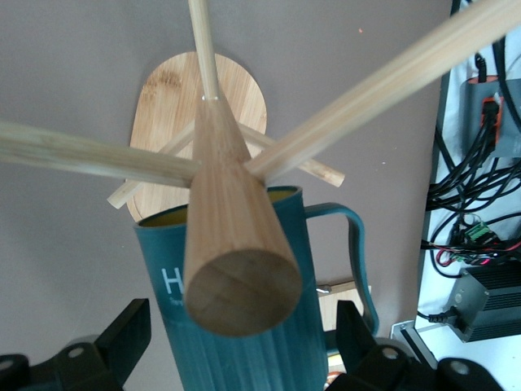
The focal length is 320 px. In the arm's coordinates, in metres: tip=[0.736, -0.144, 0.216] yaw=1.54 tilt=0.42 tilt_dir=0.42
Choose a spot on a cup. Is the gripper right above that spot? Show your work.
Cup: pixel (244, 358)
Spot straight below the gripper: (216, 169)
Error right in the picture ≈ -0.003 m
Error up in the picture ≈ 0.016 m, ignoring height (the point only appears below the landing spot because of the viewpoint)
Picture right, in the arm's axes = (cos(yaw), sin(yaw)) = (cos(1.54), sin(1.54)) = (0.031, 1.000)
Picture up, in the arm's axes = (-sin(yaw), cos(yaw)) = (-1.000, 0.031)
Move = error right * picture right + error up * picture up = -0.003 * (0.031, 1.000) + 0.016 * (-1.000, 0.031) = (-0.016, -0.003) m
New position = tip + move = (0.736, -0.144) + (-0.016, -0.003) = (0.720, -0.147) m
Length of the move = sqrt((-0.016)^2 + (-0.003)^2) = 0.016 m
Lined up (within 0.02 m)? 0.016 < 0.02, so yes
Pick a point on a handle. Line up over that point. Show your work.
Handle: pixel (358, 253)
Spot straight below the gripper: (216, 169)
Error right in the picture ≈ 0.069 m
Error up in the picture ≈ 0.020 m, ignoring height (the point only appears below the landing spot because of the viewpoint)
Picture right, in the arm's axes = (cos(yaw), sin(yaw)) = (cos(1.54), sin(1.54)) = (0.031, 1.000)
Picture up, in the arm's axes = (-sin(yaw), cos(yaw)) = (-1.000, 0.031)
Move = error right * picture right + error up * picture up = 0.069 * (0.031, 1.000) + 0.020 * (-1.000, 0.031) = (-0.018, 0.070) m
New position = tip + move = (0.736, -0.144) + (-0.018, 0.070) = (0.718, -0.074) m
Length of the move = sqrt((-0.018)^2 + 0.070^2) = 0.072 m
Lined up before moving (within 0.02 m)? 0.072 >= 0.02, so no
